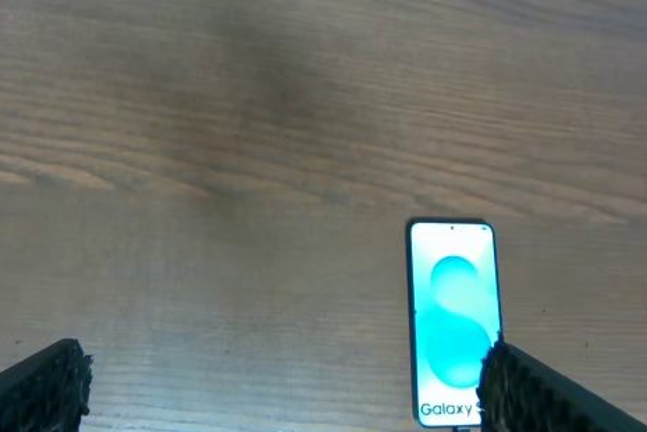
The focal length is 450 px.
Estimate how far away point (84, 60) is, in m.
0.359
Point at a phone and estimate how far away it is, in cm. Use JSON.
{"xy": [450, 243], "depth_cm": 36.8}
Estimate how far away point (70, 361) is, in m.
0.088
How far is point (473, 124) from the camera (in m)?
0.404
